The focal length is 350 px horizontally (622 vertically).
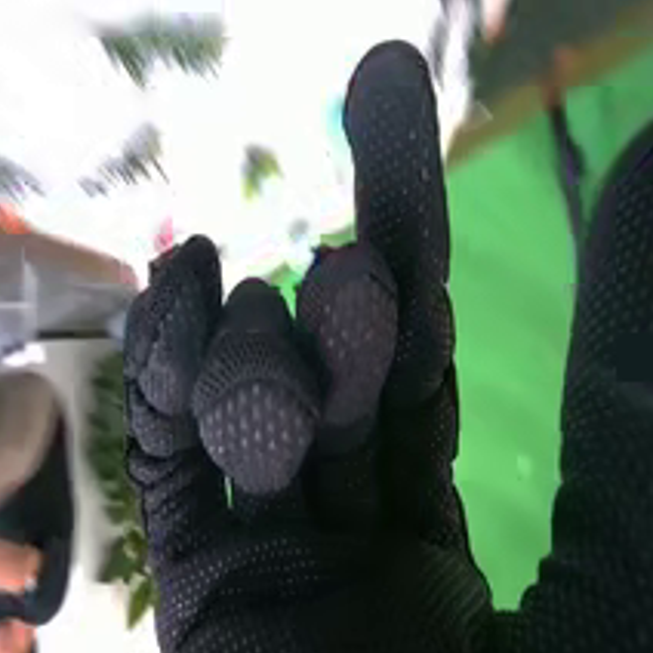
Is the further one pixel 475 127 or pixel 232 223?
pixel 475 127

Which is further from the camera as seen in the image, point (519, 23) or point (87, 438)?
point (87, 438)

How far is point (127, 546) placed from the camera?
2.68 metres

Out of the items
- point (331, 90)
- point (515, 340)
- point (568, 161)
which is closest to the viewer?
point (331, 90)

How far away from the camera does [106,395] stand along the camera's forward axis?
110.74 inches

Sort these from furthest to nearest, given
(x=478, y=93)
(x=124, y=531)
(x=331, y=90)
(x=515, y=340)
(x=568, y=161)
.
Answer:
(x=124, y=531), (x=515, y=340), (x=568, y=161), (x=478, y=93), (x=331, y=90)

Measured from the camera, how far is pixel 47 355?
2614 mm

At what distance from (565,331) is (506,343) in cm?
20.9

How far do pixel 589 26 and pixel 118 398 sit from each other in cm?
317.9

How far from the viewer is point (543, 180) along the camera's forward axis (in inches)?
49.03

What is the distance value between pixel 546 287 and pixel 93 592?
120.17 inches

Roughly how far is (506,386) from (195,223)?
1253mm

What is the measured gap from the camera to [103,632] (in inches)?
99.42

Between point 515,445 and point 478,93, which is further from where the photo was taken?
point 515,445

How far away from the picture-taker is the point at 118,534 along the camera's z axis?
273.4 centimetres

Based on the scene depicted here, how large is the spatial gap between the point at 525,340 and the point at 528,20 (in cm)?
114.0

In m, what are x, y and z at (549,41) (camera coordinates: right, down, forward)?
(0.206, -0.148, 0.321)

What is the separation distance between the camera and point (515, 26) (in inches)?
10.75

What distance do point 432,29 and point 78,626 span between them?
308.4 cm

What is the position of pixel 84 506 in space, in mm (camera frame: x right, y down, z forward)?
(-1845, 773, 2608)

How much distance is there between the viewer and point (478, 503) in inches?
49.52

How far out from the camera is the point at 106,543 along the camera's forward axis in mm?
2688

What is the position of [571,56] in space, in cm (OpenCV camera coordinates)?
(26.4, -16.4, 37.5)
